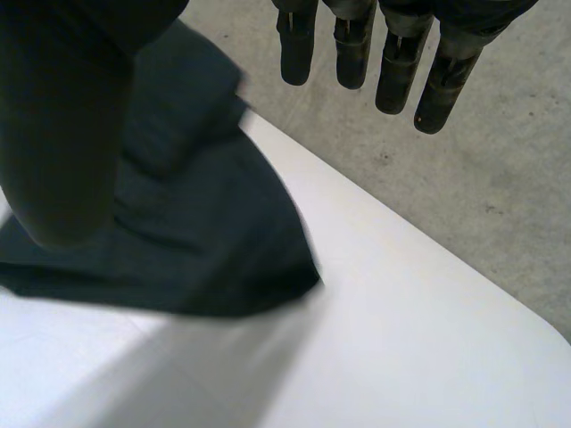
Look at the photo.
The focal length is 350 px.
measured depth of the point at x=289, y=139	72.5 cm
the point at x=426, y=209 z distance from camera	66.6 cm
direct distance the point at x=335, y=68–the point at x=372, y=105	10.2 cm
